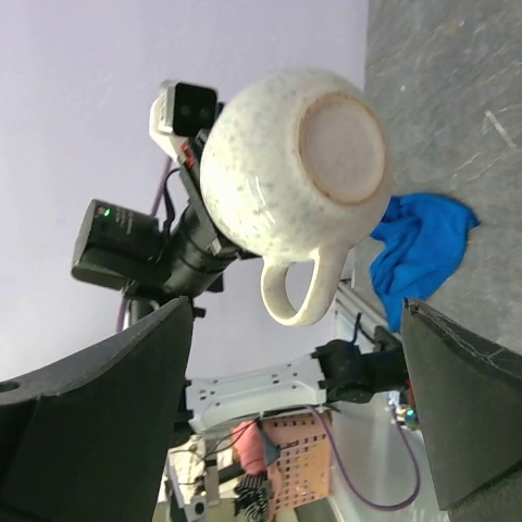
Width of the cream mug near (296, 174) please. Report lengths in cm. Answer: 8.9 cm.
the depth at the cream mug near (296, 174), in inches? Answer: 7.1 in.
